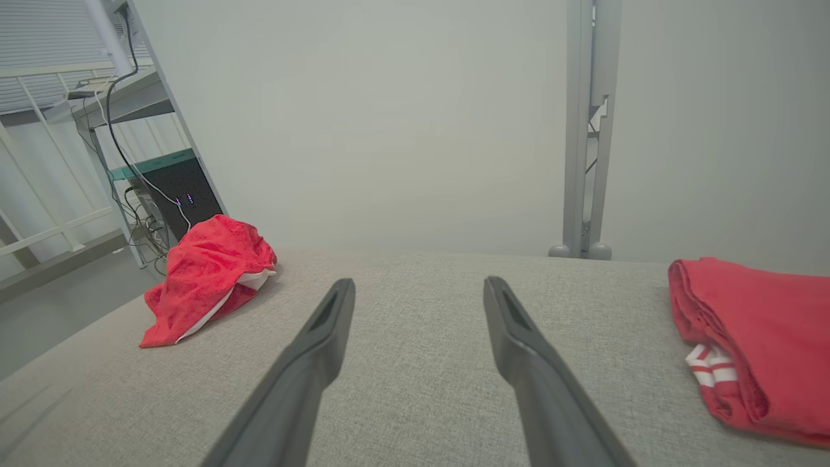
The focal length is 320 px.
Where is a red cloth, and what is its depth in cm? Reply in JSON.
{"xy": [223, 255], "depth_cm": 36.6}
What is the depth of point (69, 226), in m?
1.618
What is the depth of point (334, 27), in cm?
60.7
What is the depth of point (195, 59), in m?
0.775
